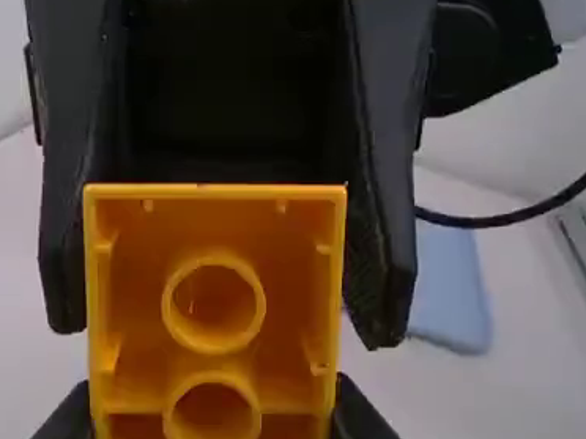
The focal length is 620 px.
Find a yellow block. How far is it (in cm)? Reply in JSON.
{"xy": [216, 279], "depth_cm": 8.4}
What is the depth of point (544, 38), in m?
0.222
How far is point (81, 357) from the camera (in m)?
0.432
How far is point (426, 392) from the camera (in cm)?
48.3
